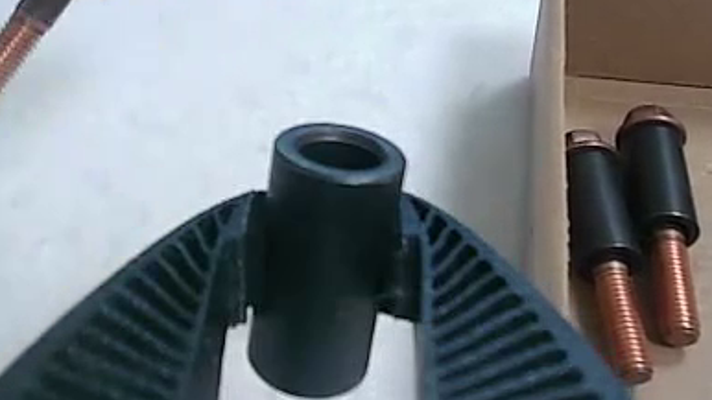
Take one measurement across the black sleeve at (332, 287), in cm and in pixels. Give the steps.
Actual size ~ 4.4 cm
Endpoints: (332, 124), (332, 397)
Size in the image = 397 - 124 = 273 px
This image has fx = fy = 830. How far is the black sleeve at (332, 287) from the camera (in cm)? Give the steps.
Depth = focal length * actual size / size in the image = 830 * 4.4 / 273 = 13.4 cm
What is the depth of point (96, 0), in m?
0.36
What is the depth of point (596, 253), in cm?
24.3
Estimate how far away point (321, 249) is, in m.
0.12
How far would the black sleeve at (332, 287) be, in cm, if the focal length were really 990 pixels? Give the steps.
Depth = focal length * actual size / size in the image = 990 * 4.4 / 273 = 16.0 cm
